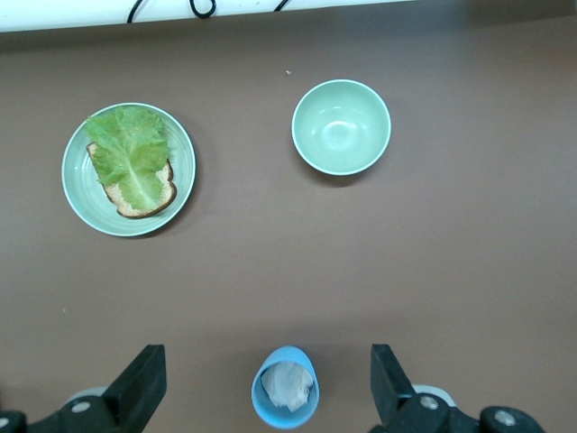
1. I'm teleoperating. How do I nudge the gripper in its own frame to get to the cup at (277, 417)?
7 millimetres left, 197 millimetres down and 238 millimetres forward
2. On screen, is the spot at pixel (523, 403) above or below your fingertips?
Below
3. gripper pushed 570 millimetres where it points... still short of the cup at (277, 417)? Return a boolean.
False
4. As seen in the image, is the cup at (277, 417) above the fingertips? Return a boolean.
False
